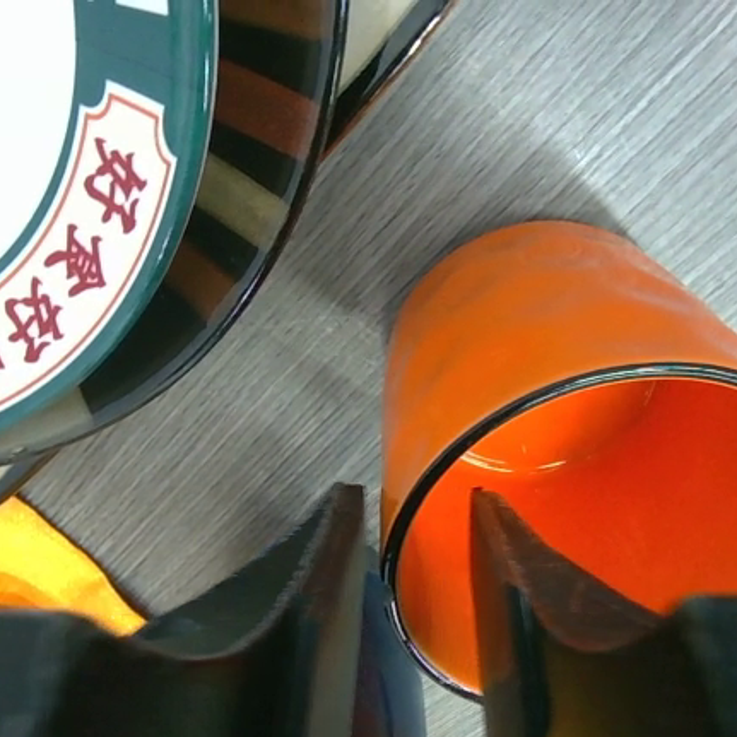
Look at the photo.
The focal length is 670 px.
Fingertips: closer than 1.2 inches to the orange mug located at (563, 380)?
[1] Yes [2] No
[2]
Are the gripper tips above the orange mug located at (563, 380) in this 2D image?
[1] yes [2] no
[2]
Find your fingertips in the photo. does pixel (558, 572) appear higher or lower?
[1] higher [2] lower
[2]
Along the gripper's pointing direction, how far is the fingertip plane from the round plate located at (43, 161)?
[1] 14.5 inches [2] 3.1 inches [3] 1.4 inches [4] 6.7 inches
[3]
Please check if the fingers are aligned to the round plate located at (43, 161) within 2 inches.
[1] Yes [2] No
[2]
